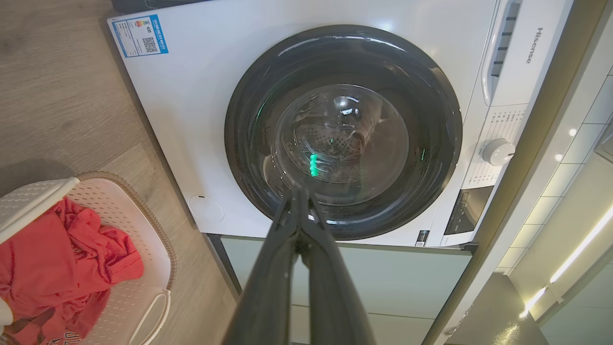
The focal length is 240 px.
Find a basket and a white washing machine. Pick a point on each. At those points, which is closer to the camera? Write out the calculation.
Basket: at (98, 190), depth ≈ 35.6 cm
White washing machine: at (356, 98), depth ≈ 45.3 cm
Depths: 35.6 < 45.3
Answer: basket
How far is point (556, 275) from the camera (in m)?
1.006
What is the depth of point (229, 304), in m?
1.029
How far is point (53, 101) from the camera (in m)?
0.384
